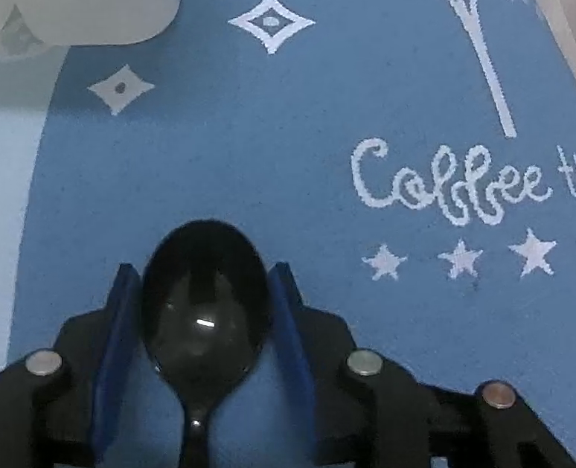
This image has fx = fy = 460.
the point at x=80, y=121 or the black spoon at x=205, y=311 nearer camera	The black spoon at x=205, y=311.
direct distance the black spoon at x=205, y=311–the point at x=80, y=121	8.4 cm.
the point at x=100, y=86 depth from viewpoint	15.0 cm.
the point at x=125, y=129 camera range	14.5 cm.
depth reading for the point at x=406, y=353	12.9 cm.
